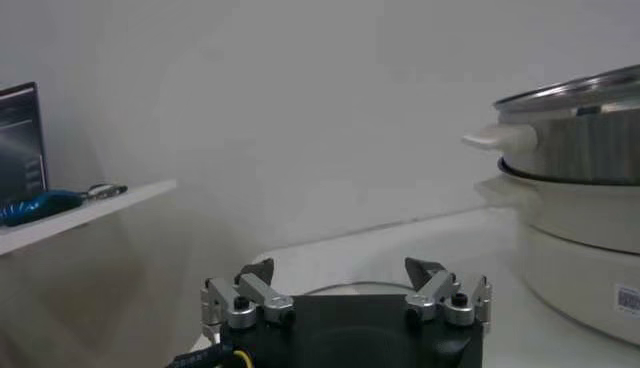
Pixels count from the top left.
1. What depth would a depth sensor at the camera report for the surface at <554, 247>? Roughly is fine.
I'd say 305 mm.
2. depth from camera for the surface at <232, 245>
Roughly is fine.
About 775 mm from the camera.
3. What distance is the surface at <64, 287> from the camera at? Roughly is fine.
Somewhere near 864 mm.
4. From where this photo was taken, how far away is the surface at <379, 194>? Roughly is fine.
Maybe 705 mm.
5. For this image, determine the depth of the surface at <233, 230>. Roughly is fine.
Maybe 766 mm.
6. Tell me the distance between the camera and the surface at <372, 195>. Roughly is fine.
It's roughly 707 mm from the lens.
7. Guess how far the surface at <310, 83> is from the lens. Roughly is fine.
Its depth is about 671 mm.
